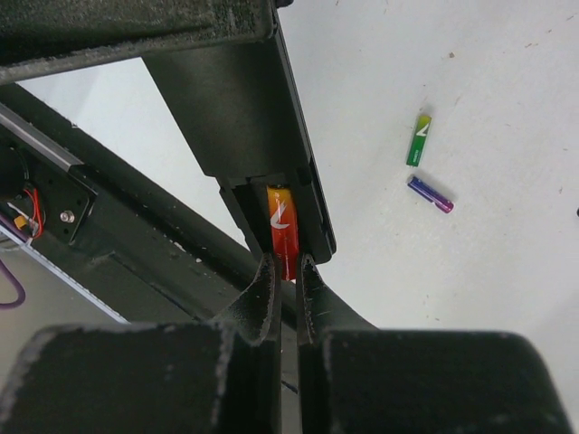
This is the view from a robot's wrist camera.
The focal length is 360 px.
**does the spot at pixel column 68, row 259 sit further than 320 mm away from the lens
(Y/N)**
Y

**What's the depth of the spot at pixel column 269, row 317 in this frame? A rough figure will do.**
The spot at pixel column 269, row 317 has a depth from the camera of 80 mm.

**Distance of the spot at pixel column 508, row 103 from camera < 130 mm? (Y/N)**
N

